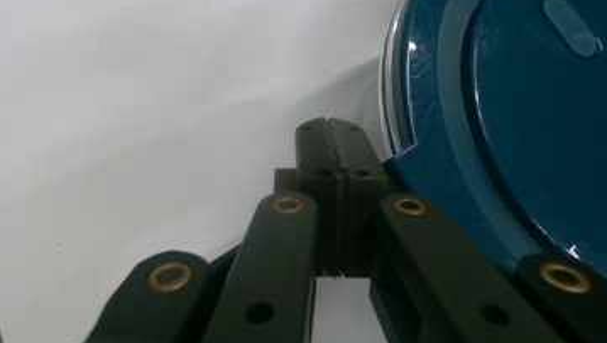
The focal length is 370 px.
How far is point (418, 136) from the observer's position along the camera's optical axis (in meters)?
0.08

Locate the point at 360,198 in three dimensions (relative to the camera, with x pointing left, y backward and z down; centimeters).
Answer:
(-1.3, -8.4, 0.6)

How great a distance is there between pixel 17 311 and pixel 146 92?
8.6cm

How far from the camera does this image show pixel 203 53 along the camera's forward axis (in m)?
0.15

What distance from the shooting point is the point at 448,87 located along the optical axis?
0.316ft

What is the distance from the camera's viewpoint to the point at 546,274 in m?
0.06

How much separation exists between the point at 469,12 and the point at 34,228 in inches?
6.12

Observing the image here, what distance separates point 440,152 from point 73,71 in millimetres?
138

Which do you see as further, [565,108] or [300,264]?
[565,108]

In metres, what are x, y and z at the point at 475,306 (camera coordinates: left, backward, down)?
(-0.025, -0.053, 0.019)

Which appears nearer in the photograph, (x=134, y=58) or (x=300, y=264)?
(x=300, y=264)

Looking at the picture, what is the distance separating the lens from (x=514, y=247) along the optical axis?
3.12 inches

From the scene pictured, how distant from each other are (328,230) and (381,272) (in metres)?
0.01

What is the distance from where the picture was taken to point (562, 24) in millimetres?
110

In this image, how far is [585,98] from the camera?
4.13 inches

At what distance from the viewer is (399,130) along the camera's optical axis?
8.2 cm

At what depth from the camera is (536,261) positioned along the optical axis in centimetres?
6.4

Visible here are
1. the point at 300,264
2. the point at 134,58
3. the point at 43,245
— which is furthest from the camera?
the point at 134,58

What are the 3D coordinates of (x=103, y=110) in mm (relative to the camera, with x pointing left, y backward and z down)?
(76, -139, -23)

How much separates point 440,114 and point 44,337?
0.14m

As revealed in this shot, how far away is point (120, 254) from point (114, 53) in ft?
0.26

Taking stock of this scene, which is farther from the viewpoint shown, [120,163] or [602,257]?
[120,163]

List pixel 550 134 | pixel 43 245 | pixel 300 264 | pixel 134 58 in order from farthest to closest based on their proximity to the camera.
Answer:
pixel 134 58, pixel 43 245, pixel 550 134, pixel 300 264
